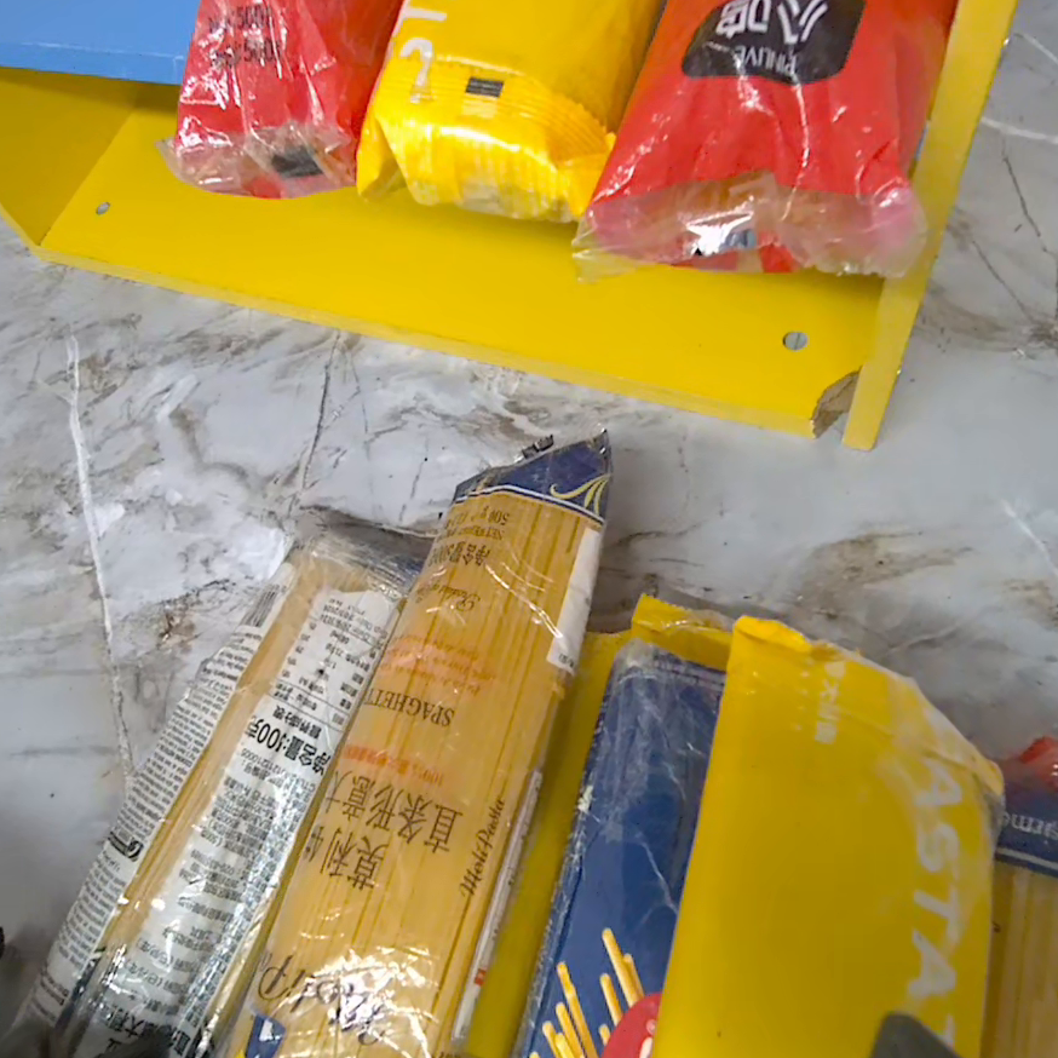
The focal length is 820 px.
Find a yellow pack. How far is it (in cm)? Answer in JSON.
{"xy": [809, 885], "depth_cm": 20.8}
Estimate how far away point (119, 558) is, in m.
0.42
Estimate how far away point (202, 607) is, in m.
0.39
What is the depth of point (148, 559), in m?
0.41
